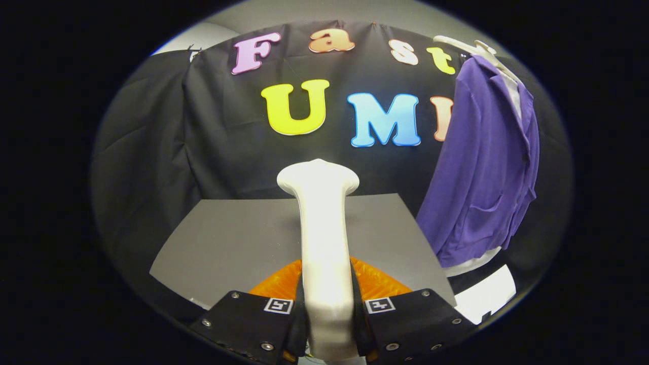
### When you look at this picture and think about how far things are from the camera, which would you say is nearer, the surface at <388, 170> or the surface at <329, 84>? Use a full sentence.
Depth-wise, of the surface at <388, 170> and the surface at <329, 84>, the nearer is the surface at <329, 84>.

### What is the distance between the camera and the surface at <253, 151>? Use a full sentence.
Seen from the camera, the surface at <253, 151> lies at a depth of 0.715 metres.

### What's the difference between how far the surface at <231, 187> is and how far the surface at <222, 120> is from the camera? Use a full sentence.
How much farther the surface at <231, 187> is than the surface at <222, 120> from the camera: 0.173 metres.

